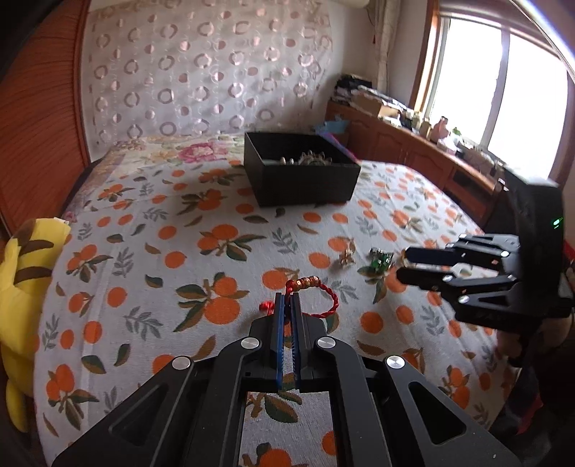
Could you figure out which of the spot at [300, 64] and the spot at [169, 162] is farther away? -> The spot at [300, 64]
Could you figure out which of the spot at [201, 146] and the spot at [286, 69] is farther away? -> The spot at [286, 69]
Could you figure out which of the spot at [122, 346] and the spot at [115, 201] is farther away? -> The spot at [115, 201]
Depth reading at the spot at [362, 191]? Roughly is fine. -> 0.33 m
